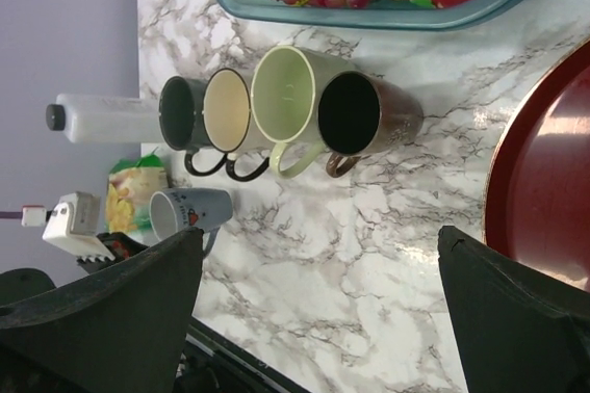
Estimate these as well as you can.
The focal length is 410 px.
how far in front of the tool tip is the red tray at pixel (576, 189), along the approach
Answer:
10.3 centimetres
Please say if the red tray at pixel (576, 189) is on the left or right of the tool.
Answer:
right
